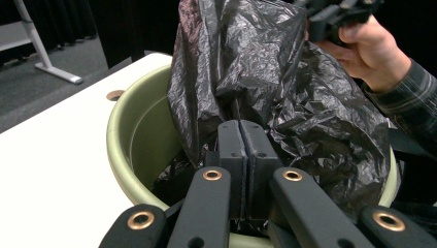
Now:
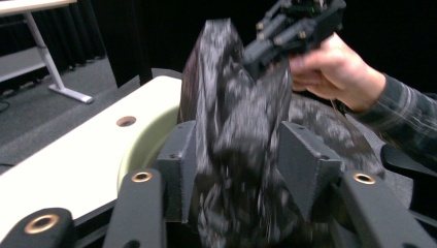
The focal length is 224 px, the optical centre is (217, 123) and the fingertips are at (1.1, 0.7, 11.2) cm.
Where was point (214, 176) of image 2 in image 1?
[221, 117]
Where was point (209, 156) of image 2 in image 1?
[214, 96]
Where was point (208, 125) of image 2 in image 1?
[209, 66]
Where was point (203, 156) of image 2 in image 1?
[208, 95]
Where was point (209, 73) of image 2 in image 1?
[209, 12]
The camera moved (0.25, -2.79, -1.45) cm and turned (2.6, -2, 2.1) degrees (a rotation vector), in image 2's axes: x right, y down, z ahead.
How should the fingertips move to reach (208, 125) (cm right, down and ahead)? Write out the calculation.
Same point in image 1: (209, 66)
Lens distortion: small
Without the rotation = (209, 66) rotated by (-2.6, 2, -2.1) degrees = (215, 77)
Shift in y = 77 - 125 = -48 px
Pixels from centre = 77 - 123 = -46 px
Depth = (focal length * move down - pixels from centre * move ahead) / shift = (224 * (-2.79) - (-46) * (-1.45)) / (-48) = (-624.96 - 66.7) / (-48) = -691.66 / (-48) = 14.4 cm
Right of the camera = (x - centre x) * depth / focal length = (208 - 217) * 14.4 / 224 = -0.6 cm
Down from the camera = (y - centre y) * depth / focal length = (125 - 123) * 14.4 / 224 = 0.1 cm
Offset = (right, down, depth) - fingertips = (-0.6, 0.1, 14.4) - (1.1, 0.7, 11.2) = (-1.7, -0.6, 3.2) cm
Would closing now pinch that exact spot? no
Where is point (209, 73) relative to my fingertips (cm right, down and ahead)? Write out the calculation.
Same point in image 1: (209, 12)
Lens distortion: small
Without the rotation = (209, 12) rotated by (-2.6, 2, -2.1) degrees = (213, 25)
Shift in y = 25 - 73 = -48 px
Pixels from centre = 25 - 123 = -98 px
Depth = (focal length * move down - pixels from centre * move ahead) / shift = (224 * (-2.79) - (-98) * (-1.45)) / (-48) = (-624.96 - 142.1) / (-48) = -767.06 / (-48) = 16.0 cm
Right of the camera = (x - centre x) * depth / focal length = (209 - 217) * 16.0 / 224 = -0.6 cm
Down from the camera = (y - centre y) * depth / focal length = (73 - 123) * 16.0 / 224 = -3.6 cm
Offset = (right, down, depth) - fingertips = (-0.6, -3.6, 16.0) - (1.1, 0.7, 11.2) = (-1.7, -4.3, 4.8) cm
Would closing now pinch that exact spot? no
